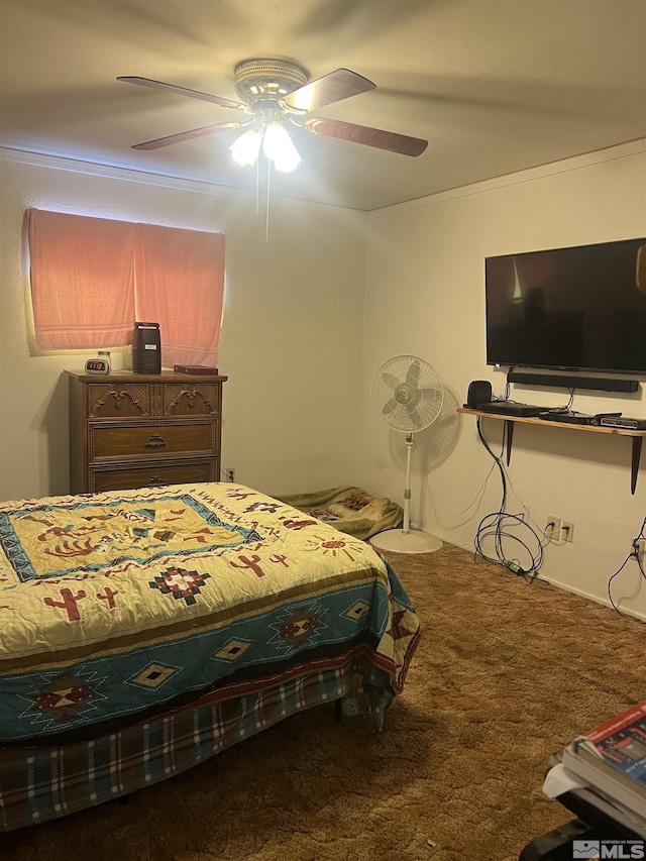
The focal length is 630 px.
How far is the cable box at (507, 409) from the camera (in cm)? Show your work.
Edge pixels: (477, 405), (544, 413)
Actual size ≈ 37.5 cm
Apparent size = √((544 - 477)² + (413 - 405)²) = 67 px
Distance = focal length × actual size / apparent size = 630 × 37.5 / 67 = 352.6 cm
